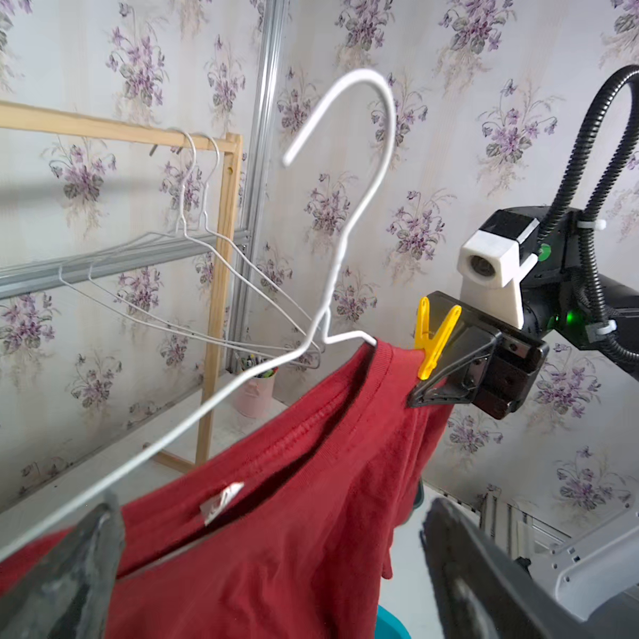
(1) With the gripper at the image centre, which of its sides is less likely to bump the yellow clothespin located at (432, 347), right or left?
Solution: Left
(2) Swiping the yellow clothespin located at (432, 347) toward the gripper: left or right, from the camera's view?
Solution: Left
